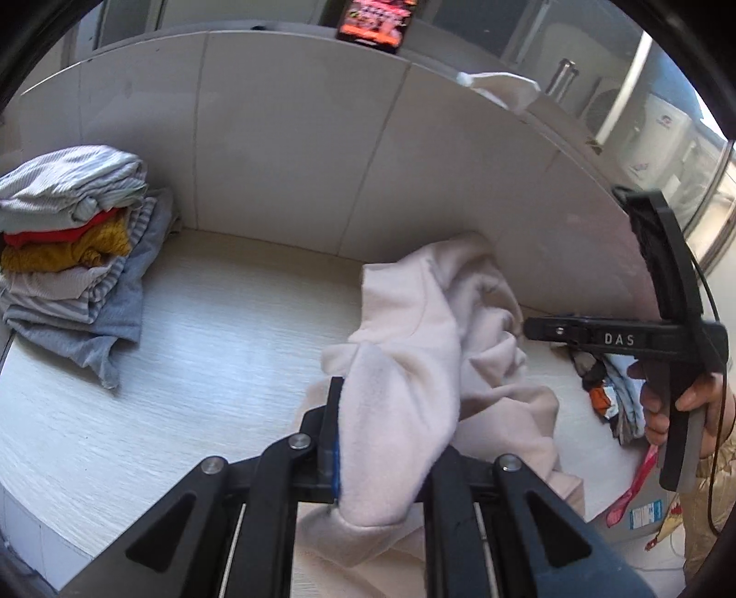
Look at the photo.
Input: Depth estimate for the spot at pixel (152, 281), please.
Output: Roughly 231 mm
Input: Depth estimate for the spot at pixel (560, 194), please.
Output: Roughly 266 mm
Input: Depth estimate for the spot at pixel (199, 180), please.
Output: Roughly 255 mm
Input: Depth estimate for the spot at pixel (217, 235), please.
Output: Roughly 300 mm
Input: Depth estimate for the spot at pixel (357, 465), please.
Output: Roughly 77 mm
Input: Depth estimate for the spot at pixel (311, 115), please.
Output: Roughly 215 mm
